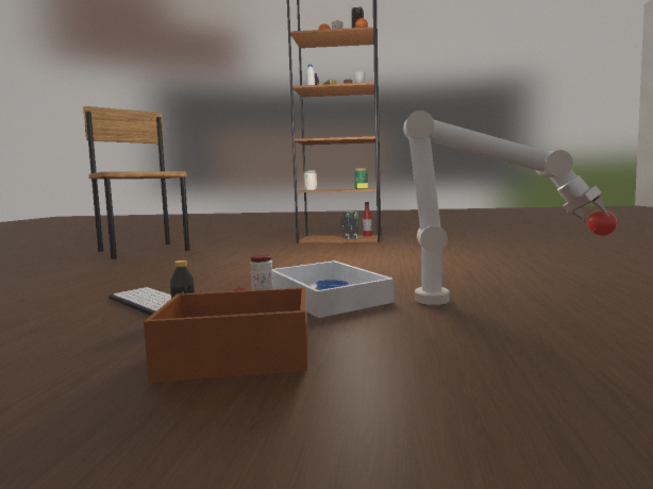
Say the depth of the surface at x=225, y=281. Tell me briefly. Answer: Estimated at 1.69 m.
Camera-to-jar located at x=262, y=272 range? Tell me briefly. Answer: I'd estimate 1.35 m.
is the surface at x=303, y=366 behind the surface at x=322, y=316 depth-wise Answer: No
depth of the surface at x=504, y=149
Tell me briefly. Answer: Somewhere near 1.20 m.
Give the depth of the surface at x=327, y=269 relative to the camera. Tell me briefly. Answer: The camera is 1.60 m from the surface at x=327, y=269.
